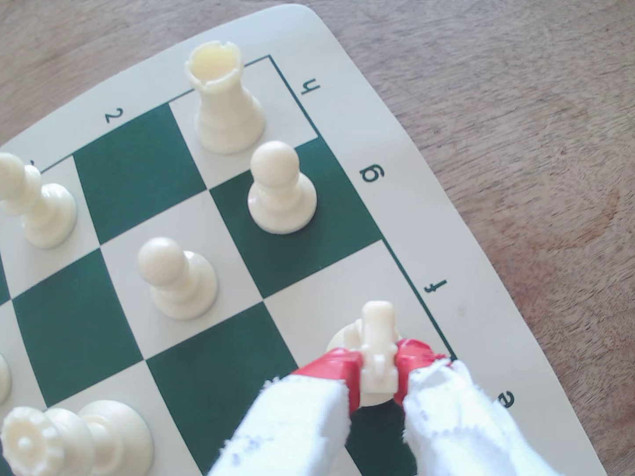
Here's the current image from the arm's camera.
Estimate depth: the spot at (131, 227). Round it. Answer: 15 cm
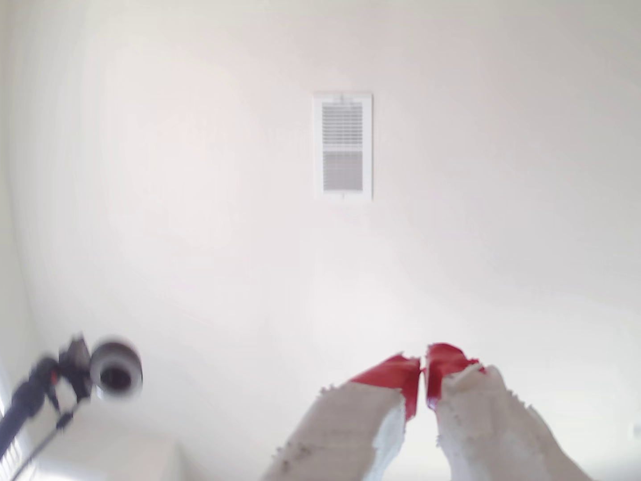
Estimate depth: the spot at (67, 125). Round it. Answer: 148 cm
